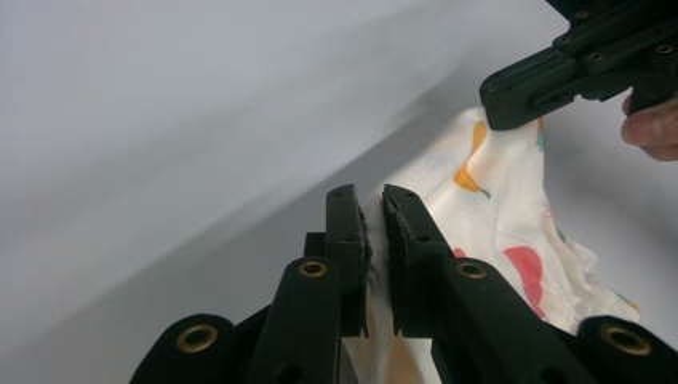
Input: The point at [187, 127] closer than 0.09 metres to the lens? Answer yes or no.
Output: no
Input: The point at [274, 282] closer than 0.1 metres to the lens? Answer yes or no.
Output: no
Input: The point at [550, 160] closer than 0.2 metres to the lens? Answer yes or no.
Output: no
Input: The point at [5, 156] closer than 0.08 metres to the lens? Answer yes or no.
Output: no
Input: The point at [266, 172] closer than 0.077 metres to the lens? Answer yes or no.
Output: no
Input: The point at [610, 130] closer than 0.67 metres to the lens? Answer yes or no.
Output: yes
